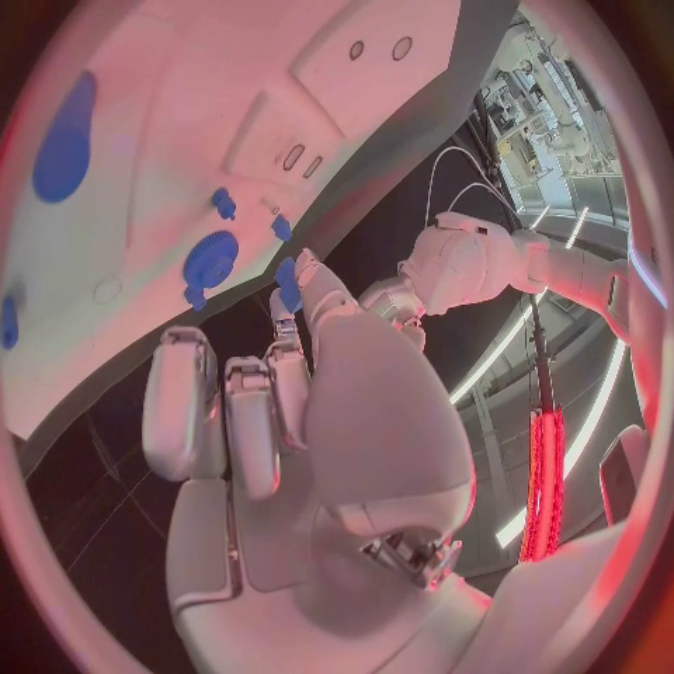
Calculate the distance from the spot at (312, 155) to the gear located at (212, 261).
126 mm.
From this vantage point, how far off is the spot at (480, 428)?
1993 mm.
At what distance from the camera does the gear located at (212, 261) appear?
157 mm.
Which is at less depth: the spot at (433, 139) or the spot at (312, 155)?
The spot at (312, 155).
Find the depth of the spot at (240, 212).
159 mm.
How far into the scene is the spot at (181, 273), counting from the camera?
150 mm.
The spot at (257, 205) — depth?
171 mm.
